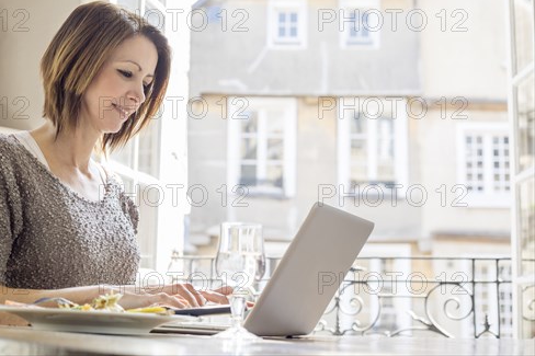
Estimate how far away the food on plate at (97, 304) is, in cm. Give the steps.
Edges: (6, 301), (171, 309)
Real span ~ 19.3 cm
Apparent span = sqrt((171 - 6)**2 + (309 - 301)**2) = 165 px
Focal length ~ 840 px
Distance from the camera = focal length * real span / apparent span = 840 * 19.3 / 165 = 98.3 cm
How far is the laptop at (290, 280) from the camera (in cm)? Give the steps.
Edges: (156, 330), (373, 226)
Real span ~ 32.6 cm
Apparent span = sqrt((373 - 156)**2 + (330 - 226)**2) = 241 px
Distance from the camera = focal length * real span / apparent span = 840 * 32.6 / 241 = 113.6 cm
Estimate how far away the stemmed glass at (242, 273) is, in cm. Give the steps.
Edges: (243, 222), (232, 339)
Real span ~ 15.5 cm
Apparent span = sqrt((243 - 232)**2 + (339 - 222)**2) = 118 px
Distance from the camera = focal length * real span / apparent span = 840 * 15.5 / 118 = 110.3 cm
